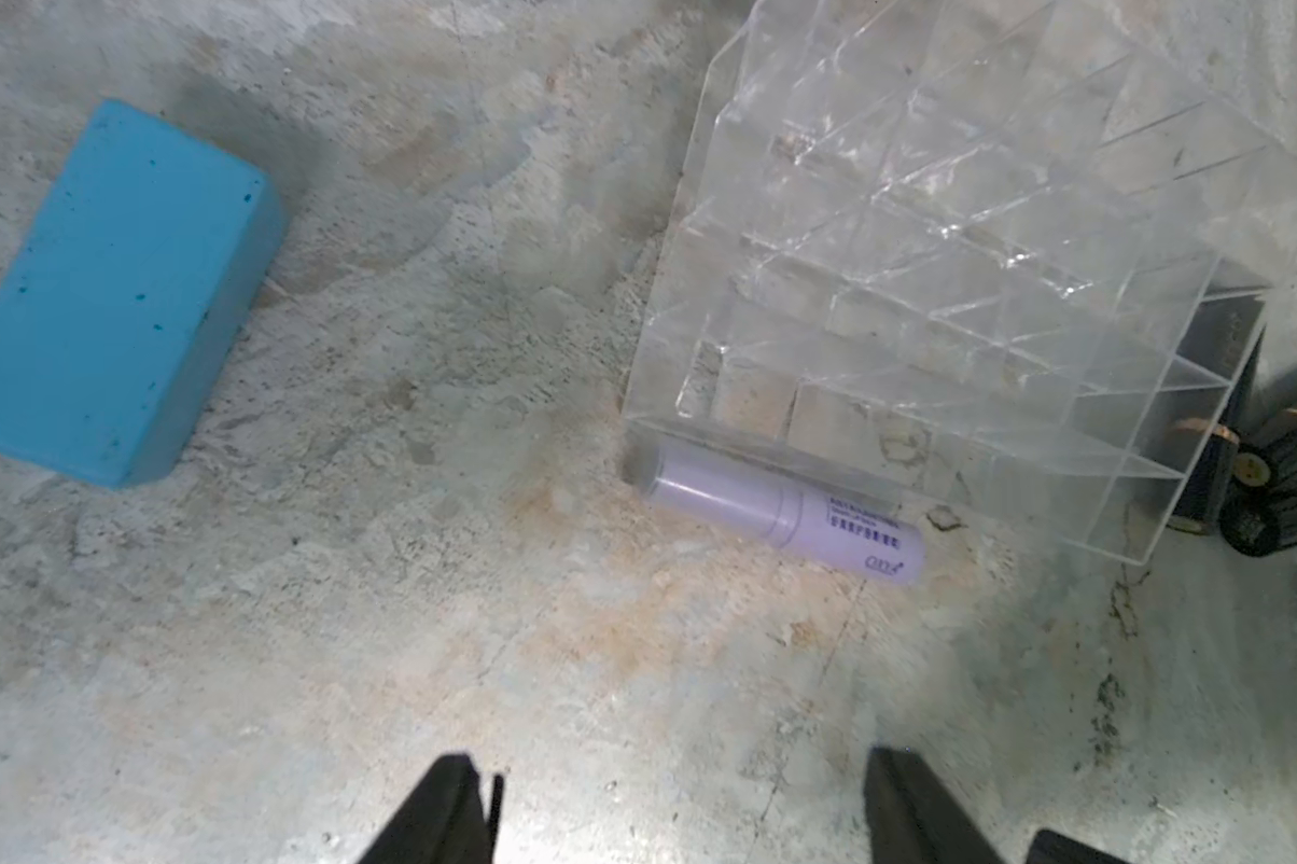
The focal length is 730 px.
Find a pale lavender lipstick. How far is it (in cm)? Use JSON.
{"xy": [785, 509], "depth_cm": 18.2}
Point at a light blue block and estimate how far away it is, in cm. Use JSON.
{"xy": [103, 303], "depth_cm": 12.1}
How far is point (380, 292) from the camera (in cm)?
16.5
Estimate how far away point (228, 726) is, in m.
0.15
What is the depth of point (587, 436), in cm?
18.1
